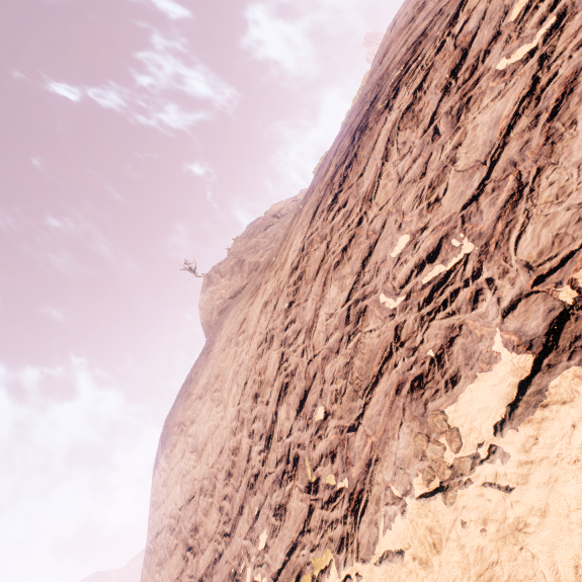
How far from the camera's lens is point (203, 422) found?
1420cm

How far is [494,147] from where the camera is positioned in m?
3.37

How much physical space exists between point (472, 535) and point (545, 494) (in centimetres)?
54

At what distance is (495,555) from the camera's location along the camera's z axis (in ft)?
5.61

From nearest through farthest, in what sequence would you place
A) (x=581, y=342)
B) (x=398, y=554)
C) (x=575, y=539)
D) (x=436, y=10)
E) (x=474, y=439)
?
(x=575, y=539) → (x=581, y=342) → (x=474, y=439) → (x=398, y=554) → (x=436, y=10)

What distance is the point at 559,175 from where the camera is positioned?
2.41 m

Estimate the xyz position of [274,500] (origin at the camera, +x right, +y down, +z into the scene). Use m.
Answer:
(-0.33, 4.12, 6.36)

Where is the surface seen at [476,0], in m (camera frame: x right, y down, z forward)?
(2.69, -4.23, 4.82)

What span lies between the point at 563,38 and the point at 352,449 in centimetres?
467

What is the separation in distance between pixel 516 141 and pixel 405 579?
12.2 feet

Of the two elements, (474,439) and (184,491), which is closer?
(474,439)

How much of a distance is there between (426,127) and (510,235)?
3143 mm

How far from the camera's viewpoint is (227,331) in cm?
1563

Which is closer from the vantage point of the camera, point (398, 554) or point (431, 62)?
point (398, 554)

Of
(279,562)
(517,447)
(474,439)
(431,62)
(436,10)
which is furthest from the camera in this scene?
(436,10)

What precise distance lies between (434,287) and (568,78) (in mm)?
1996

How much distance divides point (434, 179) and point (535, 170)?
5.78ft

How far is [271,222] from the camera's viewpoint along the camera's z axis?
107 ft

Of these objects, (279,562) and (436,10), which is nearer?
(279,562)

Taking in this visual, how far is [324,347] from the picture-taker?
241 inches

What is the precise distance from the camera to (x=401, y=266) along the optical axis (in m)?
4.41

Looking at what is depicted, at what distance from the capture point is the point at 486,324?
2.59 m

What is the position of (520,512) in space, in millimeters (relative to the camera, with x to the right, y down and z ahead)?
(1166, 1128, 1687)
